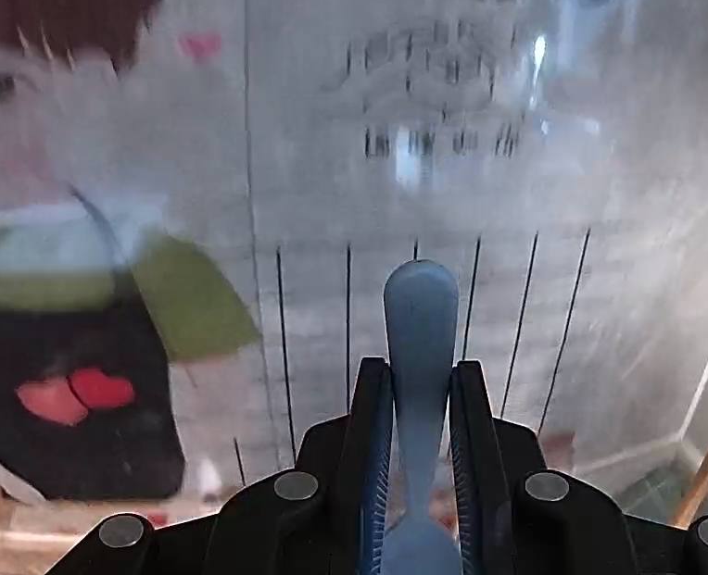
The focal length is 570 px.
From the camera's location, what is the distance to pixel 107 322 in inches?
12.76

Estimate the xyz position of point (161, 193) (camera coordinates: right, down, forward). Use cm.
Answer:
(-10.4, -4.8, 29.2)

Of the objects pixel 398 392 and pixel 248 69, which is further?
pixel 248 69

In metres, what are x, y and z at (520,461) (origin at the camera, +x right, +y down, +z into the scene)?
(0.027, 0.029, 0.089)

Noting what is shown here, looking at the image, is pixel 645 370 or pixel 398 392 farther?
pixel 645 370

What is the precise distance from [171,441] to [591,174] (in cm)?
33.6

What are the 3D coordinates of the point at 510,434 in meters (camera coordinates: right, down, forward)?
(0.027, 0.026, 0.096)

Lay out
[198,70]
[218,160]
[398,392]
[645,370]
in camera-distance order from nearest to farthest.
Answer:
[398,392], [198,70], [218,160], [645,370]

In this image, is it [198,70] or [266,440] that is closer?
[198,70]

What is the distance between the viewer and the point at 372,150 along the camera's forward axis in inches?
11.94

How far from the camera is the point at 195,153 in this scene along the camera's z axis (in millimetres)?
285

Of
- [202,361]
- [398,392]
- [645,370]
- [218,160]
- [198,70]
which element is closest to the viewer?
[398,392]

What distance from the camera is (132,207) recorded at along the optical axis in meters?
0.293

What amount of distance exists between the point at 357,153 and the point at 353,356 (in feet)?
0.444

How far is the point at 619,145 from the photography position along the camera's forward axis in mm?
330

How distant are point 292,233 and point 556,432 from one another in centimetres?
29.3

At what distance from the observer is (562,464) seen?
0.479 meters

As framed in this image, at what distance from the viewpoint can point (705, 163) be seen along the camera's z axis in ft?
1.154

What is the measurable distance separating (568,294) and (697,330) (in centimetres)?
16.4

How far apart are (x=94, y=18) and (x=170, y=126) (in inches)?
2.75

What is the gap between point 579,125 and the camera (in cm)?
31.8

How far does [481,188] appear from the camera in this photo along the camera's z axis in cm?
32.7

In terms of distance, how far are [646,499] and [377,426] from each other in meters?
0.517
